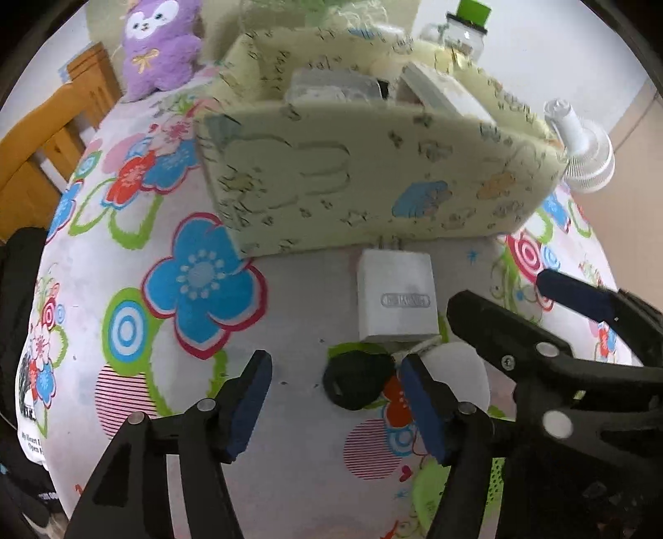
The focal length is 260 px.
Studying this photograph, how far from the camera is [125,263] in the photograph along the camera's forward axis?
0.449 ft

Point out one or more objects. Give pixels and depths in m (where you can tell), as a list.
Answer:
- cream cartoon-print storage box (372, 178): 0.094 m
- wooden chair (45, 137)
- white rounded case (459, 372): 0.121 m
- white charger plug (396, 297): 0.124 m

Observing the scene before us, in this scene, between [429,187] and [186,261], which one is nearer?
[429,187]

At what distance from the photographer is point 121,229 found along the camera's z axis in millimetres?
146

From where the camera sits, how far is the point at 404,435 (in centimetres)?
12.2

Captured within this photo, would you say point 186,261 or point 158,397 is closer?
point 158,397

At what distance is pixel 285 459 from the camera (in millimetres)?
111

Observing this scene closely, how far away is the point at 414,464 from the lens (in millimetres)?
116

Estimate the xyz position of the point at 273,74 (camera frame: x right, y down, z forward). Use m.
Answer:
(-0.048, -0.170, 0.143)

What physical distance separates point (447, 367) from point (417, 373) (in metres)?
0.04

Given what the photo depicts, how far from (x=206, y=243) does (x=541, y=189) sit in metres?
0.21

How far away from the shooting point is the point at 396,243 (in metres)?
0.16

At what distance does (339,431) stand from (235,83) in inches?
7.12

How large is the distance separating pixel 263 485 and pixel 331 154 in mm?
160

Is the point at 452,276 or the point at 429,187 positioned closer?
the point at 429,187

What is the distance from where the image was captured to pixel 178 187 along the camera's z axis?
6.40 inches

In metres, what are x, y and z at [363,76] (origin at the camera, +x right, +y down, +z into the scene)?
(0.018, -0.134, 0.118)

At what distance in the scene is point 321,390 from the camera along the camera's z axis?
12.7 cm
